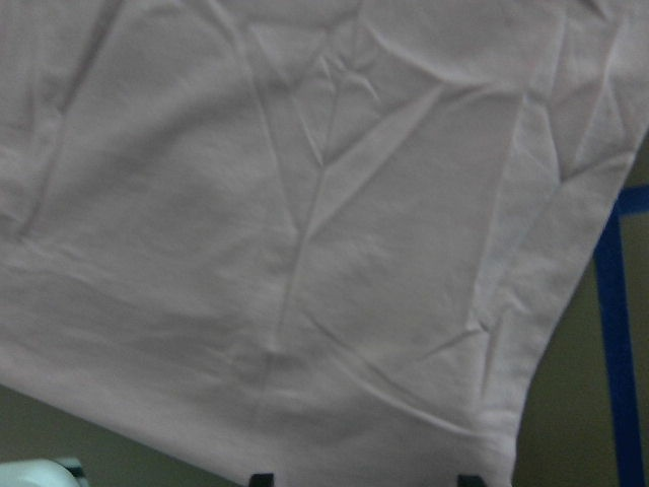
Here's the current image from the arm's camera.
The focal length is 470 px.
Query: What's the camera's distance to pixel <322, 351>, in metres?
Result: 0.205 metres
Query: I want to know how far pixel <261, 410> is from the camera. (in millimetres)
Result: 215 millimetres
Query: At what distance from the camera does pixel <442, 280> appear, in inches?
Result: 7.5 inches
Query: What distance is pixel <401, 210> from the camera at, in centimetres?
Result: 19.0 centimetres
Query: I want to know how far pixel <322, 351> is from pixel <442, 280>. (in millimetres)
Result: 60 millimetres
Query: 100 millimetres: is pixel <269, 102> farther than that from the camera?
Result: yes
